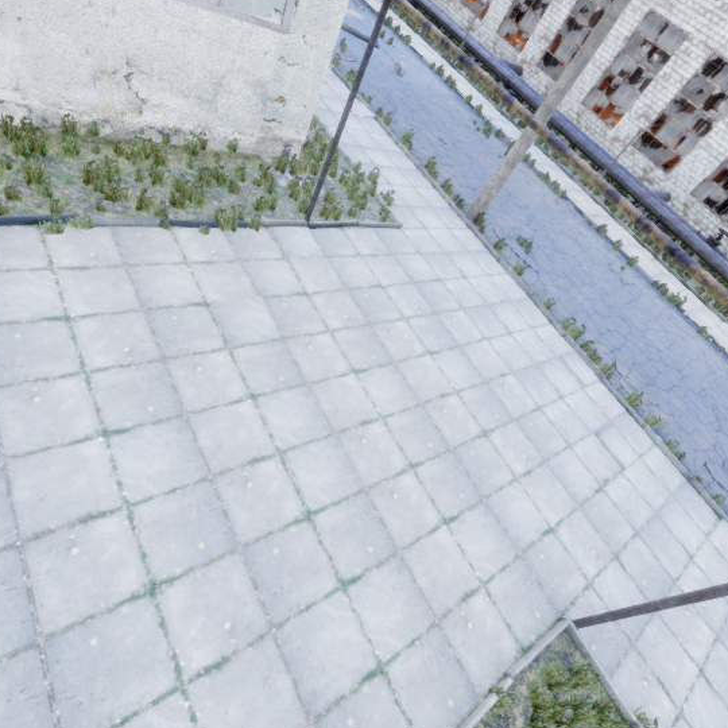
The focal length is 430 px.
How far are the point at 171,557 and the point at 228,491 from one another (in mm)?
999

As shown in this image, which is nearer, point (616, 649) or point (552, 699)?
point (552, 699)

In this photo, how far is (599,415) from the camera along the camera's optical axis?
10303 millimetres

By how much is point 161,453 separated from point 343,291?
4965 mm

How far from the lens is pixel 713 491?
1035cm

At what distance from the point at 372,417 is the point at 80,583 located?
14.7ft

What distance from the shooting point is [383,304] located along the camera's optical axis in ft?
31.2

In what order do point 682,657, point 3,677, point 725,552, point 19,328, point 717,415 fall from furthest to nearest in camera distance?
point 717,415, point 725,552, point 682,657, point 19,328, point 3,677

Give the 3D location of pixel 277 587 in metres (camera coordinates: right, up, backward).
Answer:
(-1.06, -2.72, -5.25)

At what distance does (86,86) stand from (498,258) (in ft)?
34.8

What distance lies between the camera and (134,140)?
8906 mm

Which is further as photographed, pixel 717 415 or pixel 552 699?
pixel 717 415

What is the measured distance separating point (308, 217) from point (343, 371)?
4273 mm

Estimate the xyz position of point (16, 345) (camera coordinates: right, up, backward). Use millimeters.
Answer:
(-4572, 239, -5760)

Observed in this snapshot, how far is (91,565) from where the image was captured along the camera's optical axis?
4653 millimetres

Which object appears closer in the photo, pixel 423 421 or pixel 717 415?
pixel 423 421

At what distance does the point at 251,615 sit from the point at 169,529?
4.59ft

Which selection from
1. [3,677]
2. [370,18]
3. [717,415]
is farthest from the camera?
[370,18]

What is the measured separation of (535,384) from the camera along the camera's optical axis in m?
10.0

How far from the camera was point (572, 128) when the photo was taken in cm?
2403

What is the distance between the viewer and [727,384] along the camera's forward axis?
575 inches

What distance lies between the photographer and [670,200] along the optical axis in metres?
24.6

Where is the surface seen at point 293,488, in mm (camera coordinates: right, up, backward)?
(-999, -1762, -6088)
